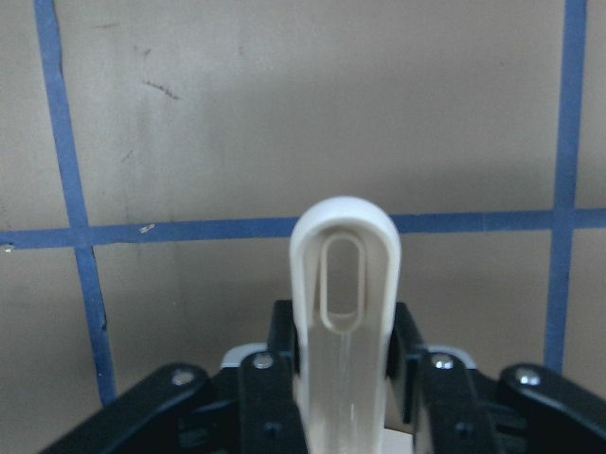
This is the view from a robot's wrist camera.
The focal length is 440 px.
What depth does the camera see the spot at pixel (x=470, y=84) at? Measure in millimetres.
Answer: 200 millimetres
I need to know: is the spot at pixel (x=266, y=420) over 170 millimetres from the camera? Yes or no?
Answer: no
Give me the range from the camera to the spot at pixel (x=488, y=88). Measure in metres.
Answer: 0.200 metres
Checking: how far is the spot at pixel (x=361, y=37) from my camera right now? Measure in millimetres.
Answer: 200 millimetres
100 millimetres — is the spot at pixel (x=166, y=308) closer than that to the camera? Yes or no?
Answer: no
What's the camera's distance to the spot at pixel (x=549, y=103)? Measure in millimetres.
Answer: 200 millimetres
